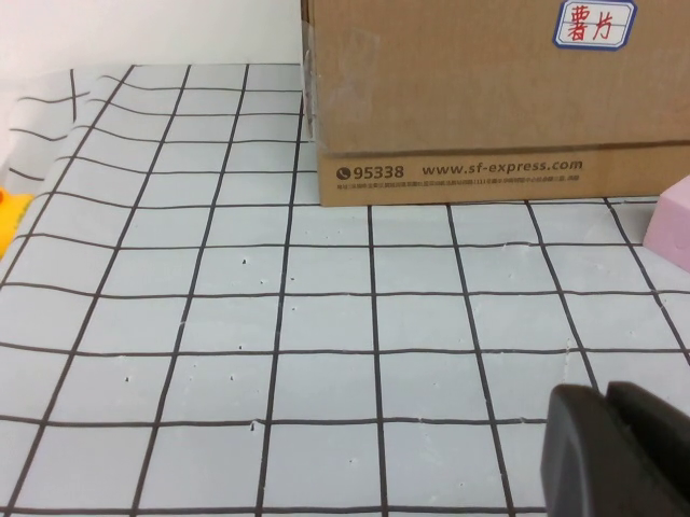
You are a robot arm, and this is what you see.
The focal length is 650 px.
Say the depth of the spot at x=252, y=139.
0.473 metres, roughly.
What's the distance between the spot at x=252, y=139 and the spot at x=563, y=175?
Best guess: 0.216 metres.
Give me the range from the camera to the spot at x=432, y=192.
The camera is 0.398 metres from the spot at x=432, y=192.
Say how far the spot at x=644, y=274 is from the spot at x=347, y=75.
About 0.193 metres apart.
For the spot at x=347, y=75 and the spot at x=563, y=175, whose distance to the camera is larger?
I'd go with the spot at x=563, y=175.
